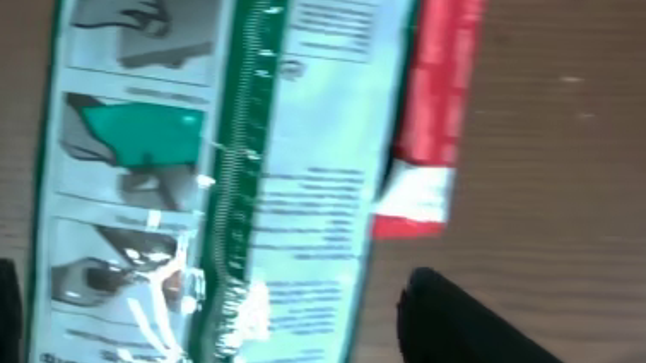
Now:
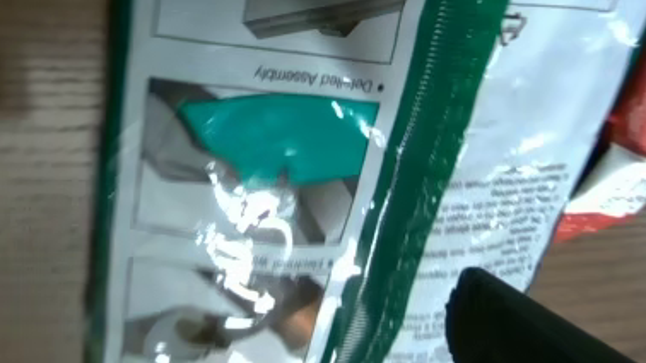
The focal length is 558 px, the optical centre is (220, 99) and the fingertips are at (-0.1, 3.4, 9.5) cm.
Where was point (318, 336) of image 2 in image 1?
[182, 288]
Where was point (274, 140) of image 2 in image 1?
[139, 134]
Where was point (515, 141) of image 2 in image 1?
[312, 148]
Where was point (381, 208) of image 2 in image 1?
[214, 186]
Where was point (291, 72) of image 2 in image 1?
[148, 90]
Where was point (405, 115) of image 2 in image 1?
[222, 121]
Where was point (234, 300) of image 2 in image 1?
[122, 252]
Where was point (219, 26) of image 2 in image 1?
[104, 61]
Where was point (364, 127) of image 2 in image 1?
[196, 127]
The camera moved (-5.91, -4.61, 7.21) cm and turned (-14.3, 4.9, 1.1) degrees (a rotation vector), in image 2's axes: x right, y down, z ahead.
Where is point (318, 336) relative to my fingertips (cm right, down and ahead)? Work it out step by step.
In image 1: (182, 288)
Lens distortion: small
Corrected for the turn = (182, 288) rotated by (14.3, -4.9, -1.1) degrees = (139, 144)
Shift in y = 144 − 336 = -192 px
Pixels from centre = 144 − 99 = 45 px
Depth = (focal length × move down − pixels from centre × move ahead) ÷ shift = (558 × (-4.61) − 45 × 7.21) ÷ (-192) = (-2572.38 − 324.45) ÷ (-192) = -2896.83 ÷ (-192) = 15.1 cm
Right of the camera = (x − centre x) × depth ÷ focal length = (318 − 220) × 15.1 ÷ 558 = 2.7 cm
Down from the camera = (y − centre y) × depth ÷ focal length = (336 − 99) × 15.1 ÷ 558 = 6.4 cm
From the fingertips = (right, down, depth) − fingertips = (2.7, 6.4, 15.1) − (-0.1, 3.4, 9.5) = (2.8, 3.0, 5.6) cm
Between the fingers? no
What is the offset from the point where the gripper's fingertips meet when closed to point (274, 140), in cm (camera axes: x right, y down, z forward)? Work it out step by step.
In image 1: (139, 134)
Lens distortion: small
Corrected for the turn = (139, 134) rotated by (14.3, -4.9, -1.1) degrees = (87, -5)
Shift in x = 87 − 274 = -187 px
Pixels from centre = 87 − 220 = -133 px
Depth = (focal length × move right − pixels from centre × move ahead) ÷ shift = (558 × (-5.91) − (-133) × 7.21) ÷ (-187) = (-3297.78 − (-958.93)) ÷ (-187) = -2338.85 ÷ (-187) = 12.5 cm
Right of the camera = (x − centre x) × depth ÷ focal length = (274 − 220) × 12.5 ÷ 558 = 1.2 cm
Down from the camera = (y − centre y) × depth ÷ focal length = (140 − 99) × 12.5 ÷ 558 = 0.9 cm
From the fingertips = (right, down, depth) − fingertips = (1.2, 0.9, 12.5) − (-0.1, 3.4, 9.5) = (1.3, -2.5, 3.0) cm
Between the fingers? no
